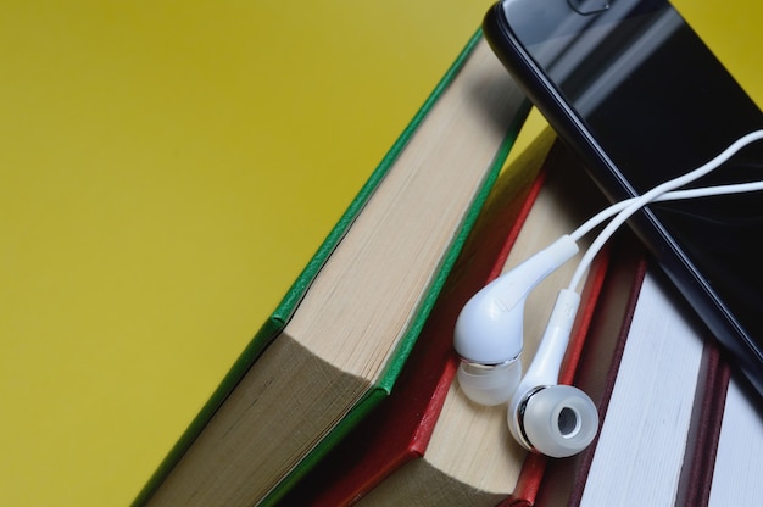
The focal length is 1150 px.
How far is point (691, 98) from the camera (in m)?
0.253
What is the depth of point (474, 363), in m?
0.192
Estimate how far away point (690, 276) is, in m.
0.224
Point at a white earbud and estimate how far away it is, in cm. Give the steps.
Location: (501, 327)
Edges: (467, 395), (562, 237)
Size in the image = sqrt((562 - 467)^2 + (395 - 237)^2) = 184 px
True size ≈ 3.1 cm
Distance = focal length * true size / size in the image = 1150 * 3.1 / 184 = 19.4 cm
